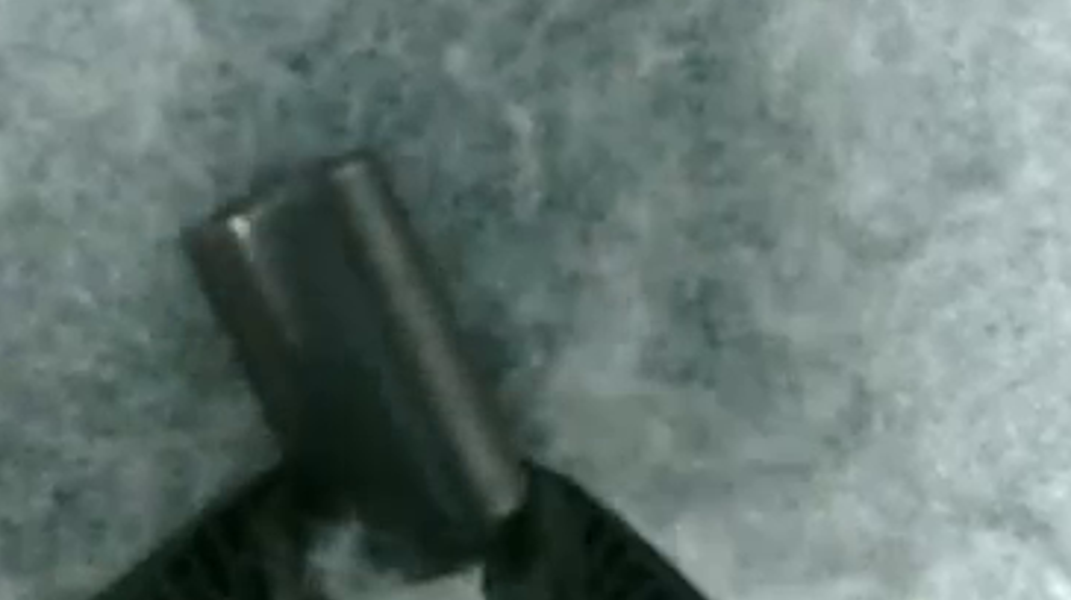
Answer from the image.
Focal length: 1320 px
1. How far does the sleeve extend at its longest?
38 millimetres
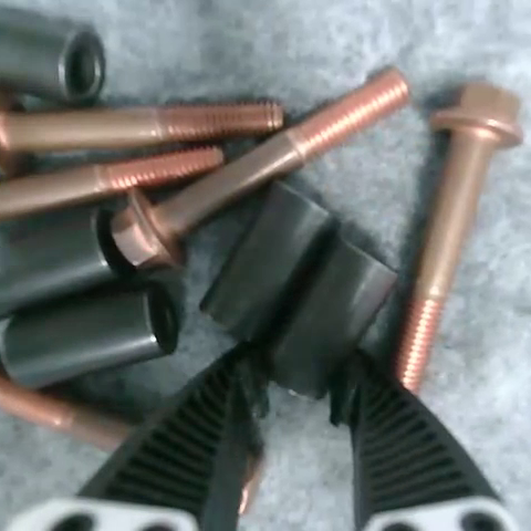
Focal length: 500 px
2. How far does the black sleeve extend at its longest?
36 millimetres
